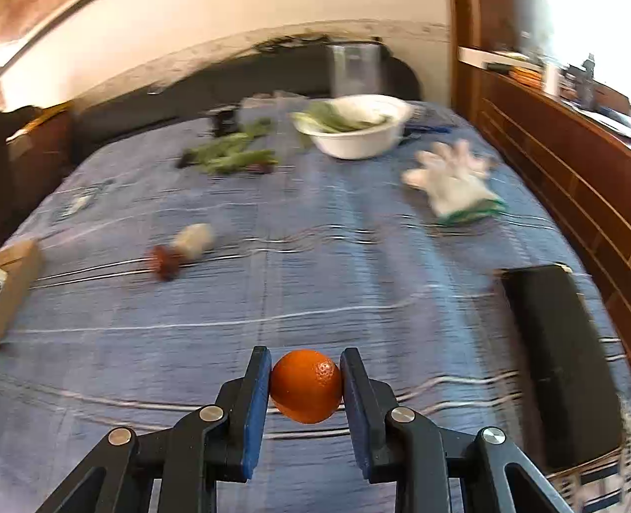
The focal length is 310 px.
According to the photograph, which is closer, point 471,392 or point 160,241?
point 471,392

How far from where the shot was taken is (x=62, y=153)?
4.220 ft

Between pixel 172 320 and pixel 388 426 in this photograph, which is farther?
pixel 172 320

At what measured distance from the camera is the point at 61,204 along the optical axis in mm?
454

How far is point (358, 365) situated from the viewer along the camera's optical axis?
10.2 cm

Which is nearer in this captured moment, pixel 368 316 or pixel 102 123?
pixel 368 316

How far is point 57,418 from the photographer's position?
0.488 ft

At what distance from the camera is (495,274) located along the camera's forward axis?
0.717 ft

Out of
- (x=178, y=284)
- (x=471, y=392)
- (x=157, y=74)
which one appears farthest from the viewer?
(x=157, y=74)

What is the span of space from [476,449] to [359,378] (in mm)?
45

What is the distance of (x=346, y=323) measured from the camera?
205 mm

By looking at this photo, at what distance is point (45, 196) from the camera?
1.193 meters

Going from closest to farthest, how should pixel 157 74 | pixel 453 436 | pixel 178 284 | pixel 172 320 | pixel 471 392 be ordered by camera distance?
pixel 453 436 → pixel 471 392 → pixel 172 320 → pixel 178 284 → pixel 157 74

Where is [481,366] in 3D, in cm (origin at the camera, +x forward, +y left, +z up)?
(16.6, -10.7, -6.8)

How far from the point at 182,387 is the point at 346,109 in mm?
424

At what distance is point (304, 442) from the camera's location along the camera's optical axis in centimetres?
14.6

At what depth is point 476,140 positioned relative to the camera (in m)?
0.413

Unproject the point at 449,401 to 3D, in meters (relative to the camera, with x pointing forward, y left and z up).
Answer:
(0.142, -0.074, -0.077)

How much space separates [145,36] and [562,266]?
6.361 ft

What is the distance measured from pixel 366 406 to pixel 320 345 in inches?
4.57

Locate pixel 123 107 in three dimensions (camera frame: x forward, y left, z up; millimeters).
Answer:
(1238, 989, 801)

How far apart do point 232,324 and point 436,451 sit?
0.178 metres

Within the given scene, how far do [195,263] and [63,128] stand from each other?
1950 mm
